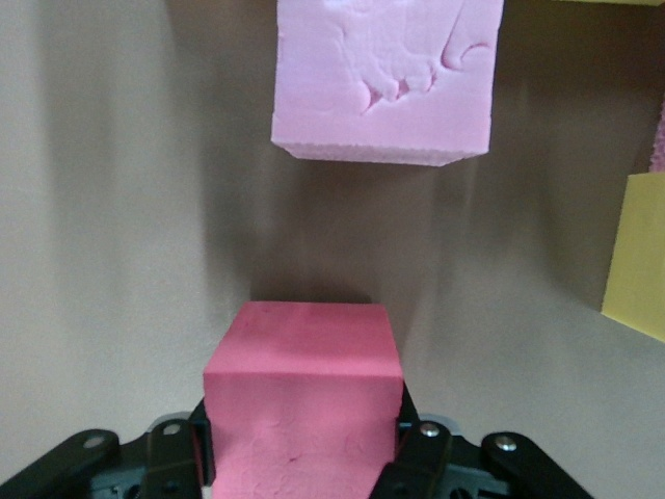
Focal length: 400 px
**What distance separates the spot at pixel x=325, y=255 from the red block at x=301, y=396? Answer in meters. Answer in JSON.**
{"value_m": 0.070}

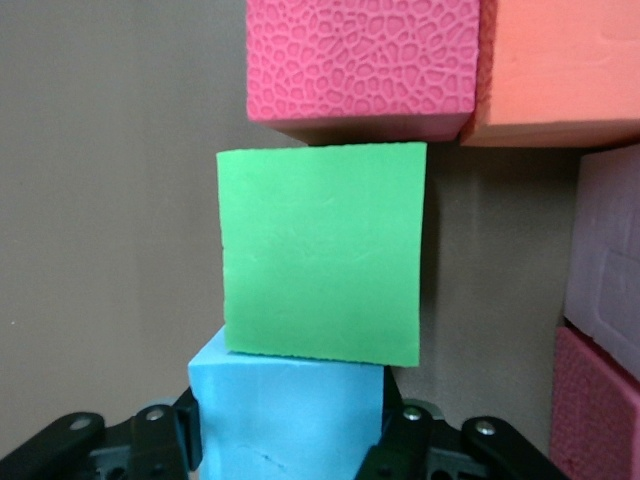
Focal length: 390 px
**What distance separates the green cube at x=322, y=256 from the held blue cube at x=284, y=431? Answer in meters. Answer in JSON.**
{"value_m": 0.056}

